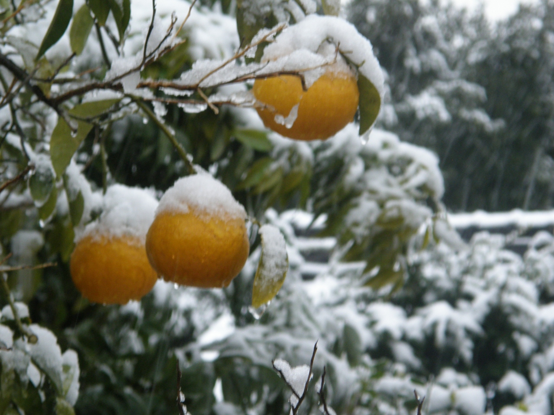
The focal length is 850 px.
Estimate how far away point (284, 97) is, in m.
0.621
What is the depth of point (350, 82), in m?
0.627
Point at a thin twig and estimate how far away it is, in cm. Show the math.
Position in the image: (167, 134)
Endpoints: (130, 96), (195, 172)
Apparent span = sqrt((195 - 130)^2 + (172 - 96)^2) = 100 px
Real span: about 7.5 cm
Distance = focal length * real span / apparent span = 850 * 7.5 / 100 = 63.8 cm
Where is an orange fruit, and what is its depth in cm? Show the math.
Position in the image: (198, 234)
Endpoints: (198, 286), (199, 175)
Apparent span = sqrt((199 - 198)^2 + (286 - 175)^2) = 111 px
Real span: about 8.1 cm
Distance = focal length * real span / apparent span = 850 * 8.1 / 111 = 62.0 cm
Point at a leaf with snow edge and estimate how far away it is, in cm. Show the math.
Position in the image: (270, 266)
Endpoints: (263, 304), (275, 227)
Apparent span = sqrt((275 - 263)^2 + (304 - 227)^2) = 78 px
Real span: about 5.7 cm
Distance = focal length * real span / apparent span = 850 * 5.7 / 78 = 62.1 cm
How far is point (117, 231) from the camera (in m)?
0.749
